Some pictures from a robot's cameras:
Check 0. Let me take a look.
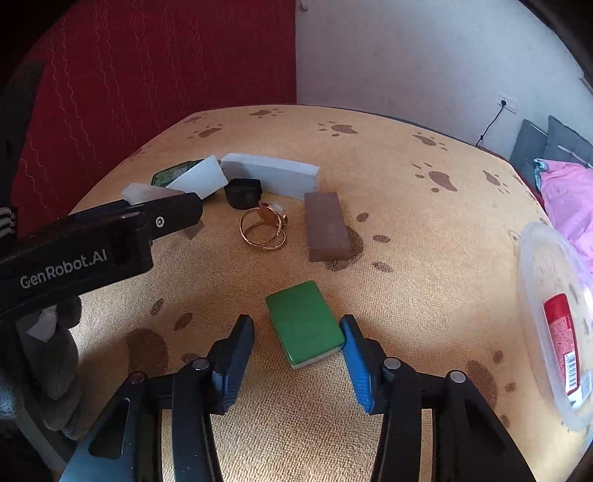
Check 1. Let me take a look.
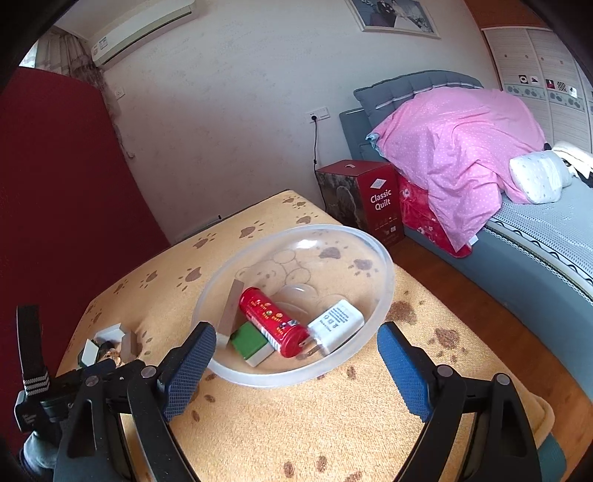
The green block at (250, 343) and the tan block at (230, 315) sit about 0.042 m from each other.
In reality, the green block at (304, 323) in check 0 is 0.029 m wide.
